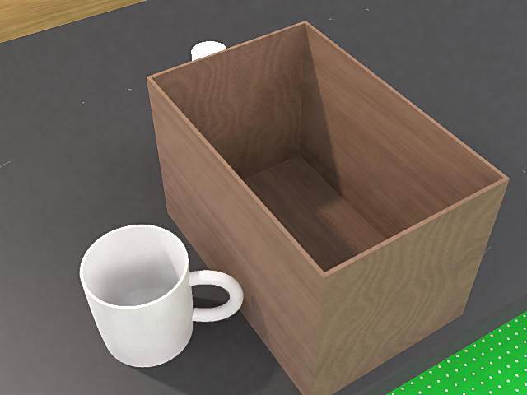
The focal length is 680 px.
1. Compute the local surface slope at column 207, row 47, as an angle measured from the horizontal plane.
0°
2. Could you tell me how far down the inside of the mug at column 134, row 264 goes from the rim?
7.1 centimeters
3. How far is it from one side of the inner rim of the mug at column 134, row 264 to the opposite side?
7.2 centimeters
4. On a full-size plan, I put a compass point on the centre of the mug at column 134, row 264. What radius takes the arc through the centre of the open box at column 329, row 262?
14.2 centimeters
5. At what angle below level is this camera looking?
46°
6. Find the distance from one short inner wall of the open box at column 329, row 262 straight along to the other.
22.1 centimeters
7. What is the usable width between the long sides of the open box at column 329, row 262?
14.1 centimeters
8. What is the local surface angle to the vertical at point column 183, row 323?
2°
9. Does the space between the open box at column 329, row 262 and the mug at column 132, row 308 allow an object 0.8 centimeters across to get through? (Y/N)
N
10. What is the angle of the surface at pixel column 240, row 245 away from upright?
0°
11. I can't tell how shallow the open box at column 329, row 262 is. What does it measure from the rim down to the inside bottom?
14.7 centimeters
